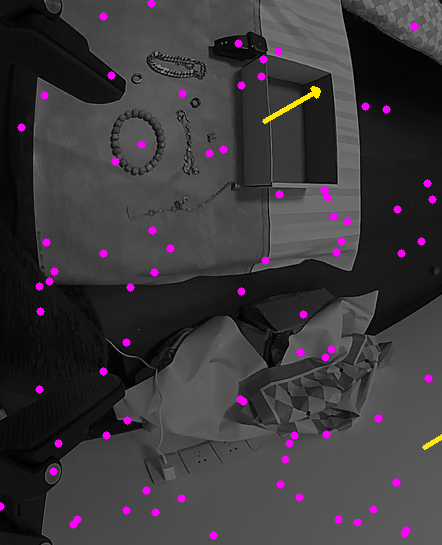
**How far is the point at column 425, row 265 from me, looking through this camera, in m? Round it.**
It's roughly 1.51 meters from the lens.

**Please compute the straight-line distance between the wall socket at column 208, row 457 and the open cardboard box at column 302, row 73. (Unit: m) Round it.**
My estimate is 0.87 meters.

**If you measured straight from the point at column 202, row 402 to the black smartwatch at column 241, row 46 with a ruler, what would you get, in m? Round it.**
Around 0.78 meters.

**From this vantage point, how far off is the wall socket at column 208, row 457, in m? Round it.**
The wall socket at column 208, row 457 sits about 0.75 meters away.

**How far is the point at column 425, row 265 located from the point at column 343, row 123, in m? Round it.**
Around 1.38 meters.

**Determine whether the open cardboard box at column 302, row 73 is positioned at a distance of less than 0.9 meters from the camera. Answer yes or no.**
Yes

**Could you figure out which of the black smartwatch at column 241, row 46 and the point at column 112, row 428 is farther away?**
The farther one is the point at column 112, row 428.

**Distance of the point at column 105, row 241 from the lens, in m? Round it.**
Roughly 0.38 meters from the viewpoint.

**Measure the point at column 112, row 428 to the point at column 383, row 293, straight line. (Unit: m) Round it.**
I'd say 1.25 meters.

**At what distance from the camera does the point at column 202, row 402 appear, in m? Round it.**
0.80 meters, roughly.

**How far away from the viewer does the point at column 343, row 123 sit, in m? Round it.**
It's about 0.51 meters away.

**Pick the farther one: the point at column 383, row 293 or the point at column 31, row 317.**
The point at column 383, row 293 lies farther out.

